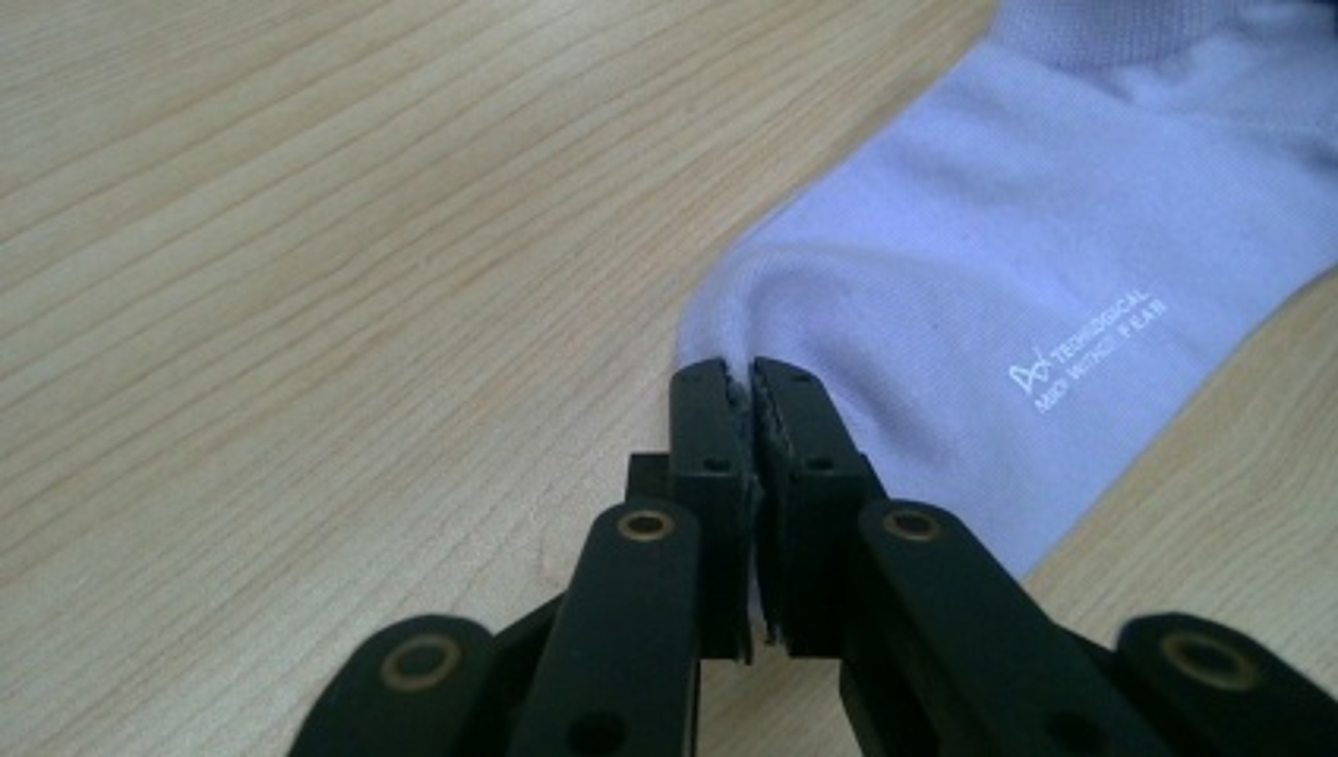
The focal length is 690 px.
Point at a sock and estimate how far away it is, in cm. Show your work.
Location: (1033, 260)
Edge pixels: (920, 100), (1200, 378)
Apparent span = √((1200 - 920)² + (378 - 100)²) = 395 px
True span ≈ 8.3 cm
Depth = focal length × true span / apparent span = 690 × 8.3 / 395 = 14.5 cm
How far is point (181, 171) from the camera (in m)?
0.146
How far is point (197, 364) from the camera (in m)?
0.131
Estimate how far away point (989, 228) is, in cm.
14.3
